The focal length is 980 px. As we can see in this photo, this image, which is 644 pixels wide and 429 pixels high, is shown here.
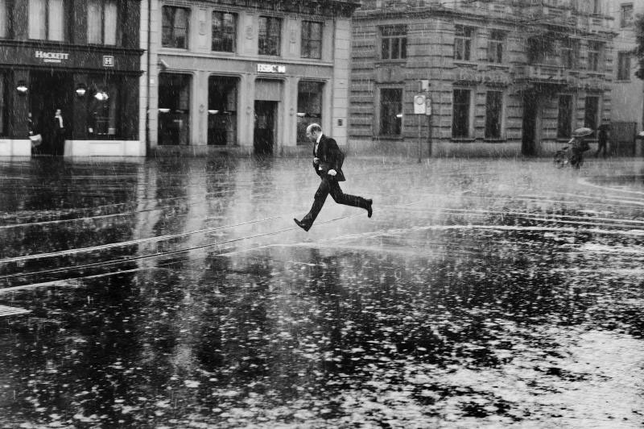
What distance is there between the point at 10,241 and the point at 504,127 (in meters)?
44.4

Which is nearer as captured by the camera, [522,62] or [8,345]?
[8,345]

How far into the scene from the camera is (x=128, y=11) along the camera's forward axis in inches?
1548

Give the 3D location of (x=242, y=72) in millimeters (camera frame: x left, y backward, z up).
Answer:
(3546, -43688, 6355)

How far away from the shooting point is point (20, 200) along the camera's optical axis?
1841 cm

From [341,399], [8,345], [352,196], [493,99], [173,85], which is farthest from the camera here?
[493,99]

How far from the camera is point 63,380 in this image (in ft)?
19.1

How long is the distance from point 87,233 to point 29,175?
13.7 metres

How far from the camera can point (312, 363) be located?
6340mm

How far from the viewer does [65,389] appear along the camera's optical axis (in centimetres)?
564

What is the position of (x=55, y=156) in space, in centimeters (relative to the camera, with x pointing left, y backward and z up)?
(1030, -3769, 222)

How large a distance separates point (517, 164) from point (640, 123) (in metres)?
24.8

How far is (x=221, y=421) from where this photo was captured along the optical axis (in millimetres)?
5066

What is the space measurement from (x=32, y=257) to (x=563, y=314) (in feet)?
19.8

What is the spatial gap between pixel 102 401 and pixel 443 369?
2142 millimetres

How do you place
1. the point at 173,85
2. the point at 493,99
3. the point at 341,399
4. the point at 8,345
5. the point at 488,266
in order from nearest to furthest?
the point at 341,399 < the point at 8,345 < the point at 488,266 < the point at 173,85 < the point at 493,99

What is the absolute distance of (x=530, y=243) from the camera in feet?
42.4

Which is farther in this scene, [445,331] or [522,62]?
[522,62]

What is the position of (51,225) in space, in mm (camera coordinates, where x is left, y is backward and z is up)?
(3957, -14312, -159)

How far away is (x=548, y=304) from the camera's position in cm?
855

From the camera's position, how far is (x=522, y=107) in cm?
5547

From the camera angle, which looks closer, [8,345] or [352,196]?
[8,345]

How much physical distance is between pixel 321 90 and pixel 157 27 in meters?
9.79
